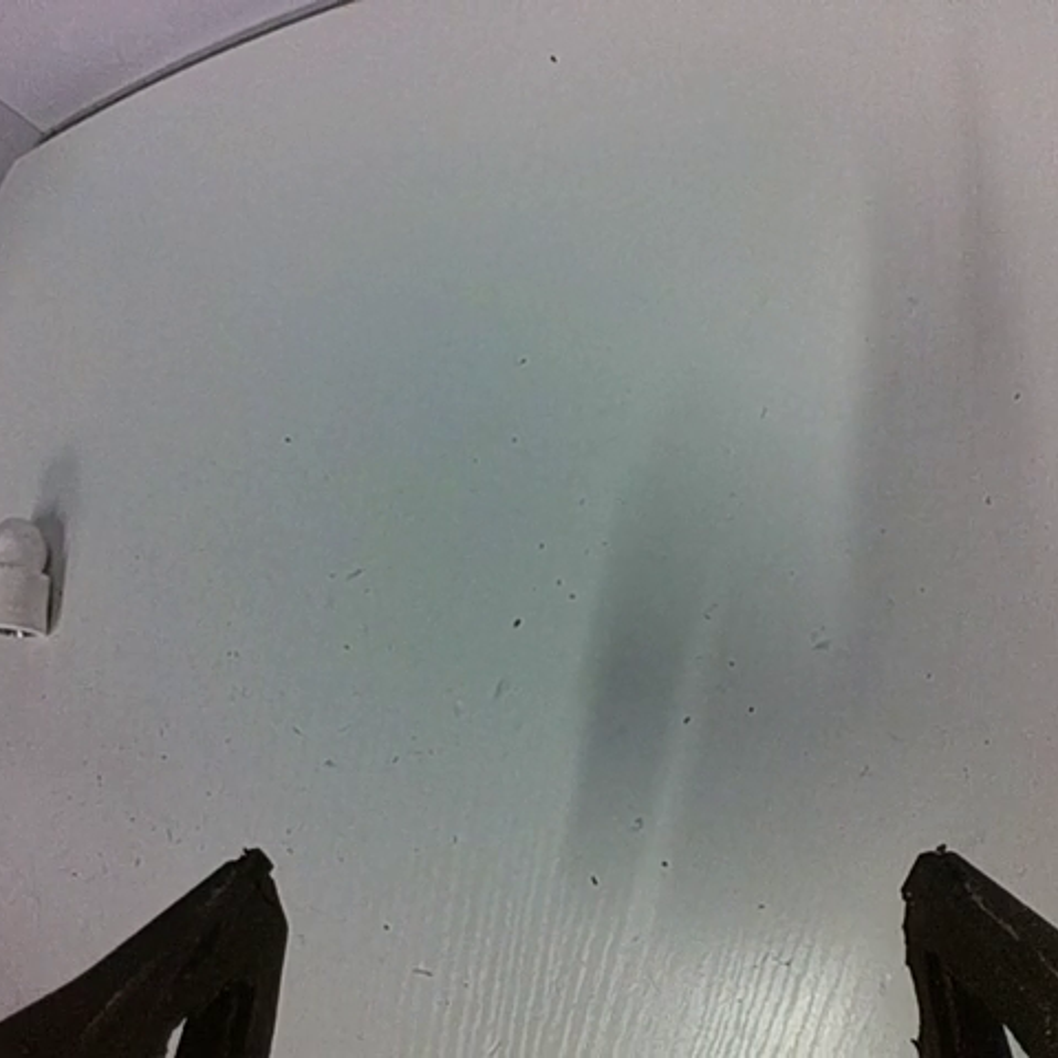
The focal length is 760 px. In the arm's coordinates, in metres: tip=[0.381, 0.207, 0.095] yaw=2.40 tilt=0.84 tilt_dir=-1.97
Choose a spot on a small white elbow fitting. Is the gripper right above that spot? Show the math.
Small white elbow fitting: pixel (9, 552)
Going straight down, the gripper lands at: (731, 841)
Gap right in the picture ≈ -0.320 m
Gap up in the picture ≈ 0.101 m
Picture right, in the arm's axes = (cos(yaw), sin(yaw)) = (cos(2.40), sin(2.40)) = (-0.737, 0.675)
Picture up, in the arm's axes = (-sin(yaw), cos(yaw)) = (-0.675, -0.737)
Move = gap right * picture right + gap up * picture up = -0.320 * (-0.737, 0.675) + 0.101 * (-0.675, -0.737) = (0.168, -0.290) m
Target = tip + move = (0.381, 0.207) + (0.168, -0.290) = (0.549, -0.083) m
Length of the move = sqrt(0.168^2 + (-0.290)^2) = 0.335 m
Lined up (within 0.02 m)? 0.335 >= 0.02, so no
